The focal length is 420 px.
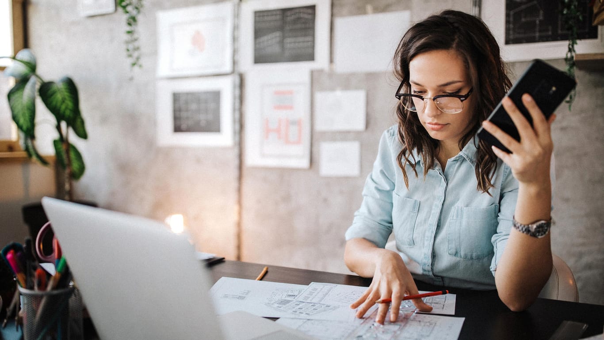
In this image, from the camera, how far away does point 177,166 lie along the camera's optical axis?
2.88 m

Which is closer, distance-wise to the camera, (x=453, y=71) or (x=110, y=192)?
(x=453, y=71)

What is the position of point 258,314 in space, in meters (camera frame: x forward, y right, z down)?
(0.84, -0.09, 0.29)

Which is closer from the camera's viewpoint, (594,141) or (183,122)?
(594,141)

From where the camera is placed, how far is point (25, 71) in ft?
9.12

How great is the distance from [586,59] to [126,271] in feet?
6.03

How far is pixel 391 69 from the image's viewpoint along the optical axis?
2248mm

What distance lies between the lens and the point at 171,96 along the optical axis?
9.36 feet

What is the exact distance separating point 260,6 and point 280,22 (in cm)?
17

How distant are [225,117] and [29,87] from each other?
130cm

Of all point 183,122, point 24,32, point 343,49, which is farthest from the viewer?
point 24,32

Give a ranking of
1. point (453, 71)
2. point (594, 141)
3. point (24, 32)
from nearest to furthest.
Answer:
point (453, 71)
point (594, 141)
point (24, 32)

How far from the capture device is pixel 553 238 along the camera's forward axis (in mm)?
1999

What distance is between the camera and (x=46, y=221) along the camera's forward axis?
2.93 m

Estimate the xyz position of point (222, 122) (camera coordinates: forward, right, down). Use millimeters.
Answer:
(2691, -506, -300)

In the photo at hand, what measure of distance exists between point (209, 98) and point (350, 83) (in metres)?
0.94

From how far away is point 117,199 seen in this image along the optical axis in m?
3.11

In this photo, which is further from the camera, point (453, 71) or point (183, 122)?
point (183, 122)

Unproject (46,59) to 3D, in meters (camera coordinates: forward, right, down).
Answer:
(3.30, -2.00, -0.86)

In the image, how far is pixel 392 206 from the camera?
1361mm

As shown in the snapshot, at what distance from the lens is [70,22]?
318cm

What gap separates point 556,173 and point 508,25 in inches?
29.2

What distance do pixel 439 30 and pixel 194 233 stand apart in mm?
2163
